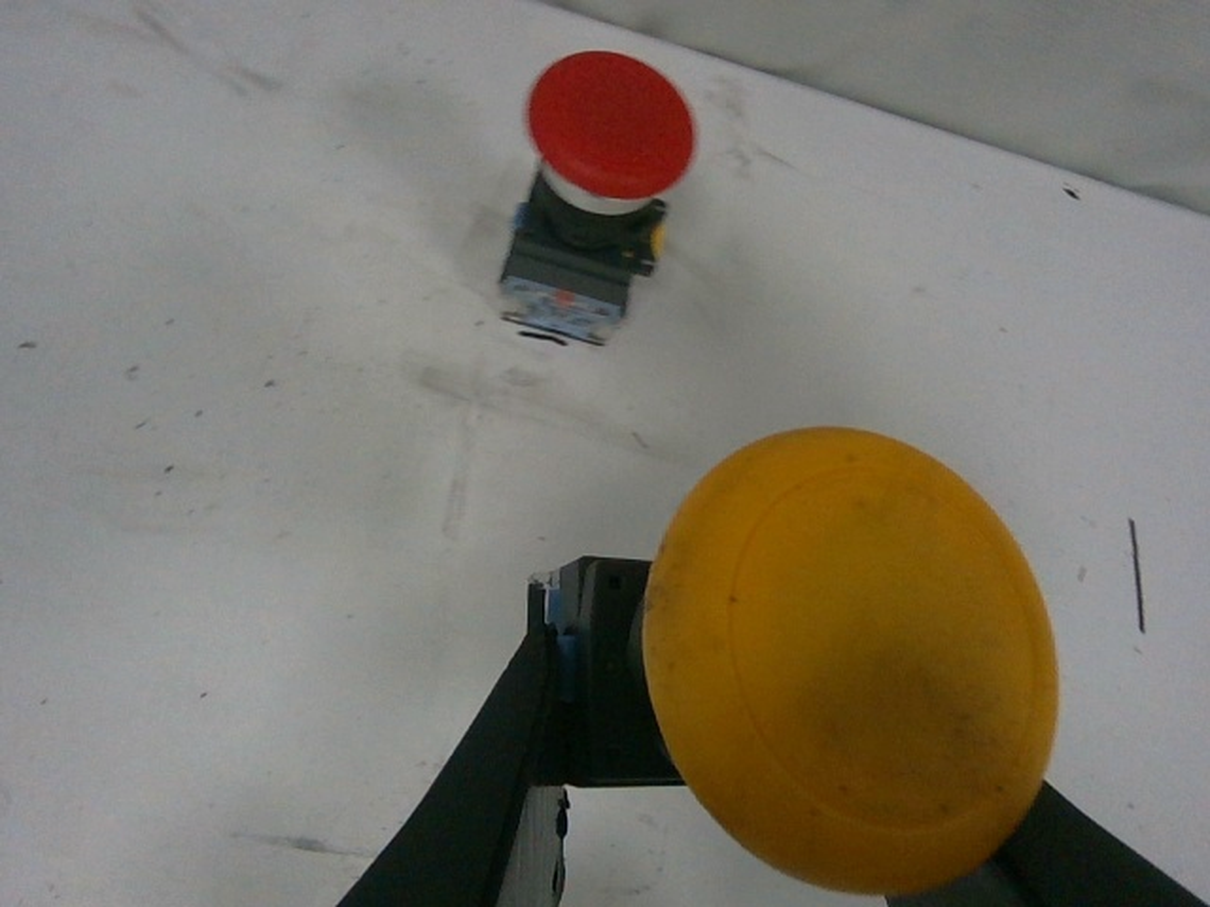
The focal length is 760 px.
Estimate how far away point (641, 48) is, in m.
0.271
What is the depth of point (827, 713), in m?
0.062
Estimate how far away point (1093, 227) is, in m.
0.292
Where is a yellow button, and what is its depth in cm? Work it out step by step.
Location: (851, 647)
Edges: (645, 661), (1054, 661)
Apparent size = 1054 − 645 = 409 px
Physical size ≈ 3.7 cm
Distance from the camera = focal length × physical size ÷ apparent size = 760 × 3.7 ÷ 409 = 6.9 cm
